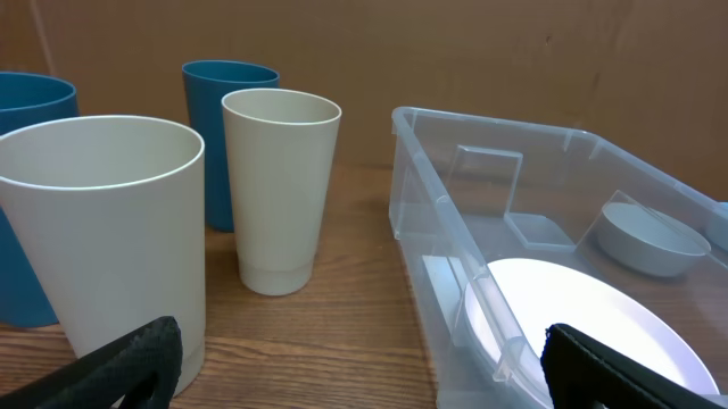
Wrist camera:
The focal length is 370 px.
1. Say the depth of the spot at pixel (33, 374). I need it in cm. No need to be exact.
24
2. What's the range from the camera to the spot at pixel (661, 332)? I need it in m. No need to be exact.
0.32
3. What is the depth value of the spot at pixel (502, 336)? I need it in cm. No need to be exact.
16
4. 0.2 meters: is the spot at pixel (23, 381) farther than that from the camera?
yes
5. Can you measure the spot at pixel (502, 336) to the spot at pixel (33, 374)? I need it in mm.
295
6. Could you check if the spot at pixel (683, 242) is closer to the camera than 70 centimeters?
yes
